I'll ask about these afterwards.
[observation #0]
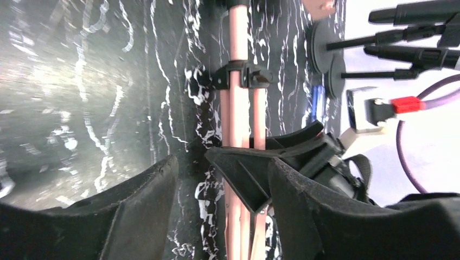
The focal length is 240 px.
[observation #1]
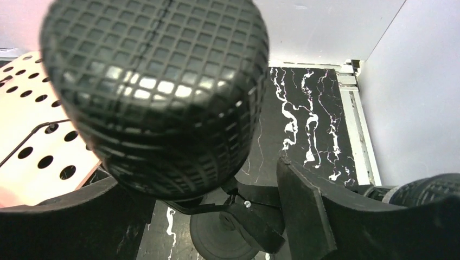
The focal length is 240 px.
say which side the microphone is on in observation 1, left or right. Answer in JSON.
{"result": "left"}

